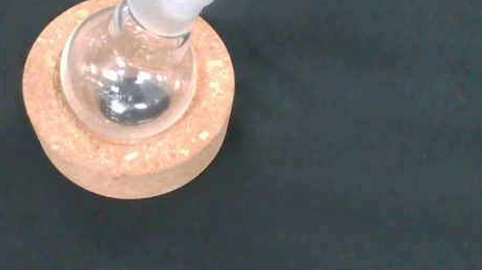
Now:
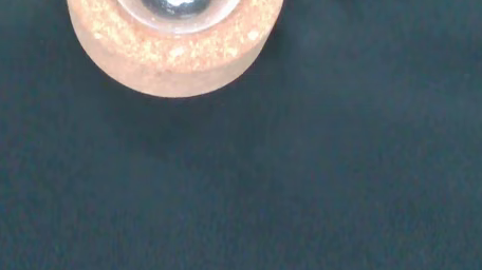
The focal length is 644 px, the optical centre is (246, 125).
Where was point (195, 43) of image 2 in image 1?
[148, 147]
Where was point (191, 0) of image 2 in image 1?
[145, 106]
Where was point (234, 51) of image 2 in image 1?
[186, 151]
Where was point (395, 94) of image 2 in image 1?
[354, 180]
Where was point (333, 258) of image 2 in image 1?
out of view
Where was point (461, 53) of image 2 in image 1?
[416, 136]
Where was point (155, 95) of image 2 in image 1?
[118, 198]
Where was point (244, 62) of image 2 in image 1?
[201, 161]
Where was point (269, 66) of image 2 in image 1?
[228, 162]
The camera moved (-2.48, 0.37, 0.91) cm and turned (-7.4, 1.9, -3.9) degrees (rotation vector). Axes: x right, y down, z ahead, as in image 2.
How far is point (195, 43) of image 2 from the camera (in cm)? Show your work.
Match in image 1: (148, 147)
Lens distortion: small
Corrected for the turn = (148, 147) rotated by (7.4, -1.9, 3.9) degrees = (127, 56)
Disparity in x = 127 - 195 = -68 px
Pixels from centre = 127 - 246 = -119 px
Depth = (focal length * move right - pixels from centre * move ahead) / disparity = (644 * (-2.48) - (-119) * 0.91) / (-68) = (-1597.12 - (-108.29)) / (-68) = -1488.83 / (-68) = 21.9 cm
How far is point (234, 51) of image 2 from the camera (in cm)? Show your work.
Match in image 1: (186, 151)
Lens distortion: small
Corrected for the turn = (186, 151) rotated by (7.4, -1.9, 3.9) degrees = (165, 63)
Disparity in x = 165 - 234 = -69 px
Pixels from centre = 165 - 246 = -81 px
Depth = (focal length * move right - pixels from centre * move ahead) / disparity = (644 * (-2.48) - (-81) * 0.91) / (-69) = (-1597.12 - (-73.71)) / (-69) = -1523.41 / (-69) = 22.1 cm
